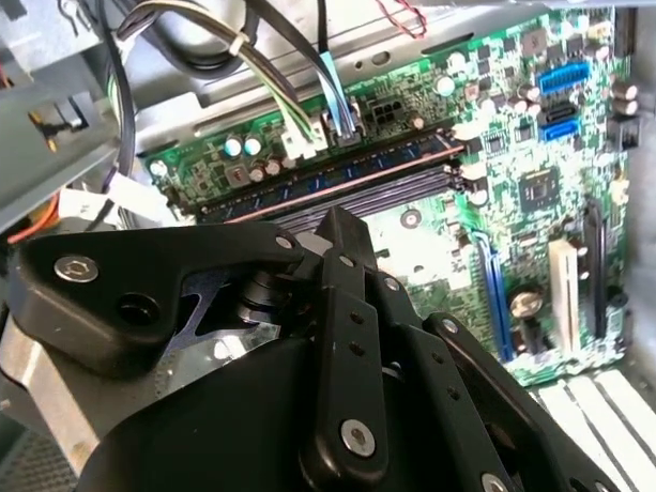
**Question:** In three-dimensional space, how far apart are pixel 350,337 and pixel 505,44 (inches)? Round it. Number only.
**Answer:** 7

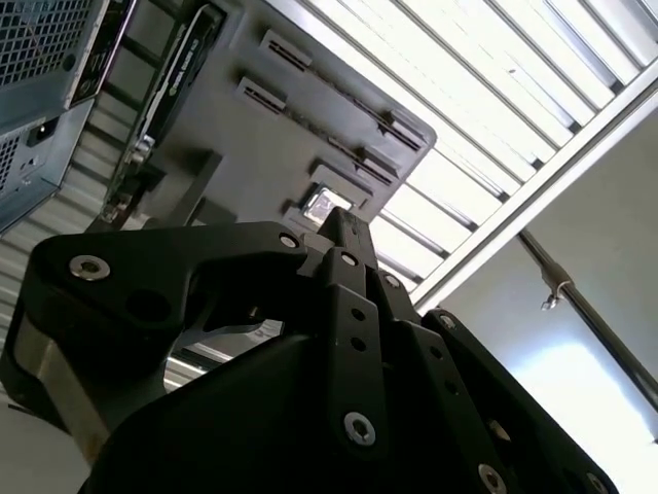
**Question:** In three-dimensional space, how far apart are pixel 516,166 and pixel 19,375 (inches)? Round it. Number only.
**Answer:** 15

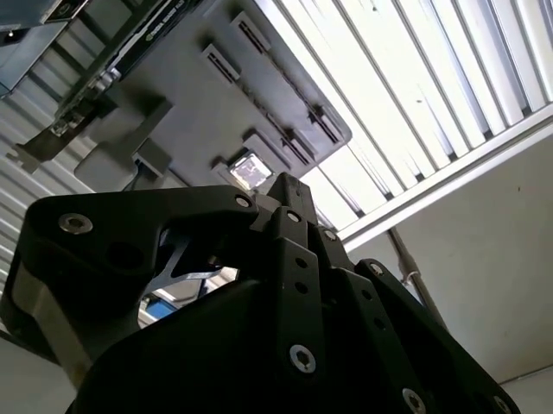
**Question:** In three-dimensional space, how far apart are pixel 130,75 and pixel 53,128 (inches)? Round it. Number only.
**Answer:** 3

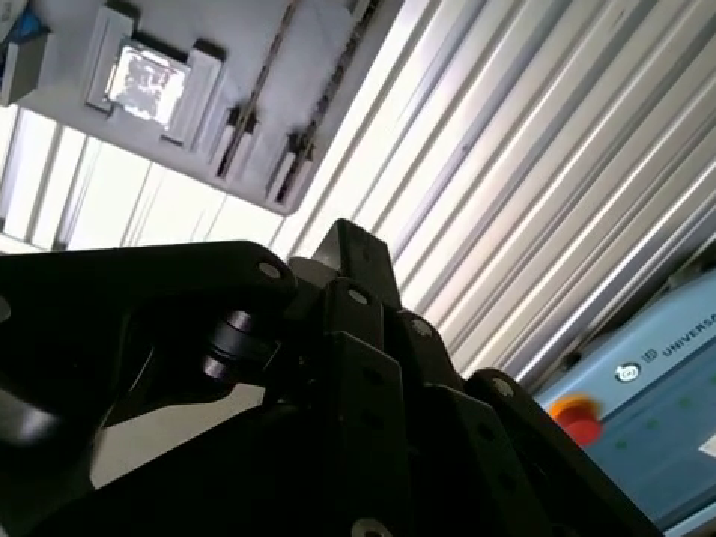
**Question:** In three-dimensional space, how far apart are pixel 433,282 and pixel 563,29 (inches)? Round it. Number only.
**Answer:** 7

